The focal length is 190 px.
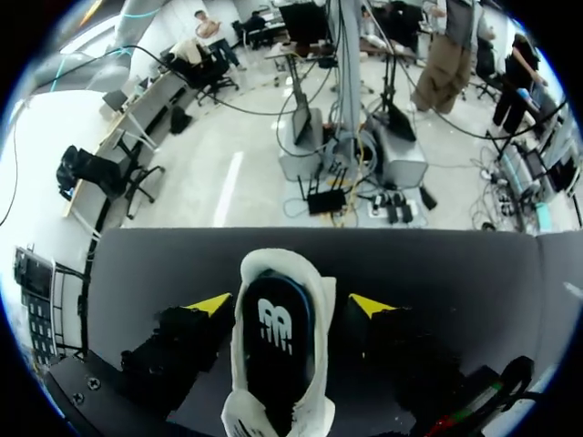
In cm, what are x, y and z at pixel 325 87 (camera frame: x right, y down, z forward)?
(37.1, -151.4, 173.6)

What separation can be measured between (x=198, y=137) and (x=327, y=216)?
1.747 m

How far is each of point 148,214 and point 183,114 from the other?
144.4cm

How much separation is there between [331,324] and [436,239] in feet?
0.603

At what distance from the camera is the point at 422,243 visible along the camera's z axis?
21.7 cm

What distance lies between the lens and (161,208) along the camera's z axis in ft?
4.784

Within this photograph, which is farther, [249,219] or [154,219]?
[154,219]

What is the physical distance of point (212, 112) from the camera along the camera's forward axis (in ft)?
6.605

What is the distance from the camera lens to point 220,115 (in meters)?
1.919

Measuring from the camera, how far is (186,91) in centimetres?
290.2

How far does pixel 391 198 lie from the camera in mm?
888

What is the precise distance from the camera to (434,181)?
3.359ft

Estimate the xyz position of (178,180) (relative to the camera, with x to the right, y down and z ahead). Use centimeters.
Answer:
(-106.6, -40.3, 155.5)

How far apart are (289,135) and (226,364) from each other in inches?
39.89

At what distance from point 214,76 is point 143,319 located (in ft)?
10.156

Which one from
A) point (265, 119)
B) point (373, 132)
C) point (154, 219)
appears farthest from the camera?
point (265, 119)

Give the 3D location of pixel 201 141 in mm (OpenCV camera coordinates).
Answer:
(-961, -870, 1748)

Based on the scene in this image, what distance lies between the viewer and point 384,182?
93.7 centimetres

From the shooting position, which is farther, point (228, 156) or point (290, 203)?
point (228, 156)

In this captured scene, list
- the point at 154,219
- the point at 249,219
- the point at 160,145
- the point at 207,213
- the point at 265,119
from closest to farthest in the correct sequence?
the point at 249,219 → the point at 207,213 → the point at 154,219 → the point at 265,119 → the point at 160,145

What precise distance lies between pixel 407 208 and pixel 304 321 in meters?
0.910

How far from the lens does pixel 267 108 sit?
1732 mm

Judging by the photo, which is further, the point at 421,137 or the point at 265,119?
the point at 265,119
